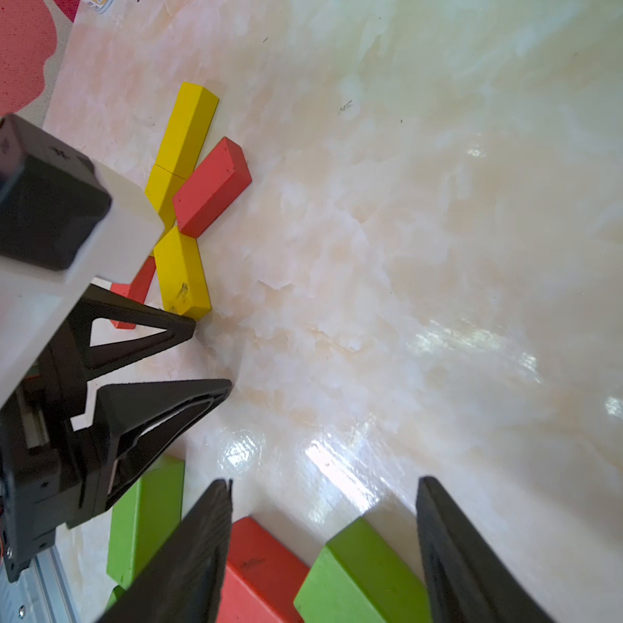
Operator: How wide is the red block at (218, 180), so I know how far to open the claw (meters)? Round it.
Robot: Close to 0.03 m.
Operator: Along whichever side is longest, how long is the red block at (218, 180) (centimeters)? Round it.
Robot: 6 cm end to end.
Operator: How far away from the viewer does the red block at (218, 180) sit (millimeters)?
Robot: 220 mm.
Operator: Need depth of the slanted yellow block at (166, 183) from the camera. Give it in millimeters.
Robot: 257 mm or so.
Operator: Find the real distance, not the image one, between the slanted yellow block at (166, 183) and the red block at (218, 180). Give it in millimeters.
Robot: 62 mm
